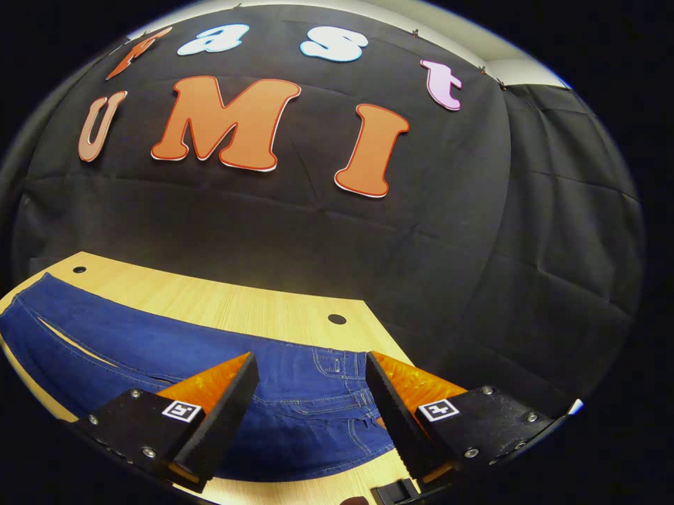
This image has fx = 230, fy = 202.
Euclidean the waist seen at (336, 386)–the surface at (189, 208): 0.563 meters
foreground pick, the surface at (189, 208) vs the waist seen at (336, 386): the waist seen at (336, 386)
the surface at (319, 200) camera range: 0.549 meters
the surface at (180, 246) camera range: 0.509 meters
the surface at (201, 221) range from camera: 0.498 meters
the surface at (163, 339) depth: 0.284 meters
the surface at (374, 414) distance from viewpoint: 0.257 meters
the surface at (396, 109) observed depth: 0.500 meters
